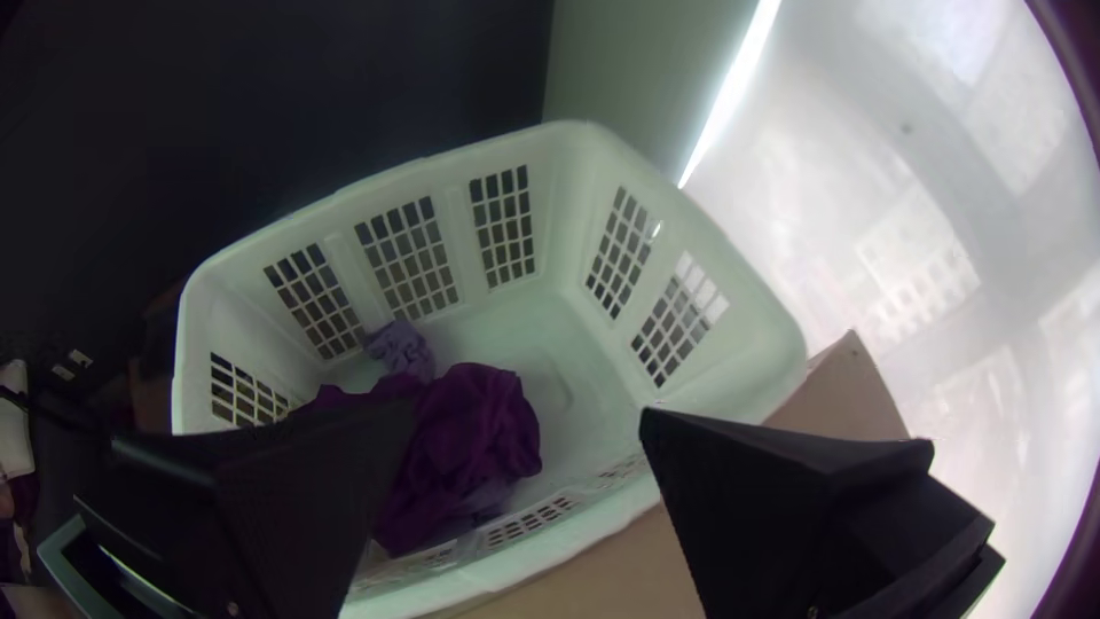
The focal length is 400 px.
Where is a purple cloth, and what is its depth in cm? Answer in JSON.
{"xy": [395, 344], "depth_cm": 51.9}
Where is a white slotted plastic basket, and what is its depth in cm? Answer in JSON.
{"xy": [521, 241], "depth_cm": 56.8}
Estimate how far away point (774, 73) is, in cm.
42.1
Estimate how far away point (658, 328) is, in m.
0.476
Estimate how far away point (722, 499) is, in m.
0.067
